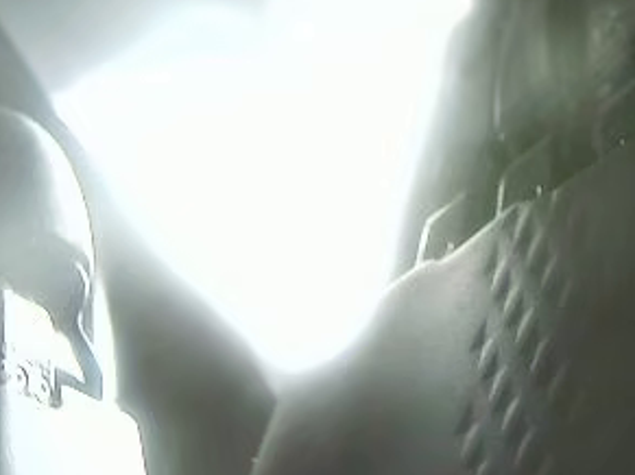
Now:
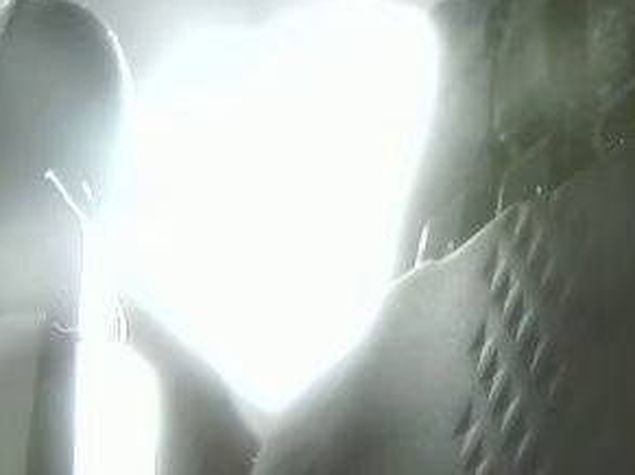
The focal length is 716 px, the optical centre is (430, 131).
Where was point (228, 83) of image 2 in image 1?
[263, 46]
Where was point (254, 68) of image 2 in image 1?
[291, 31]
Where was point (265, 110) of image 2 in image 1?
[301, 75]
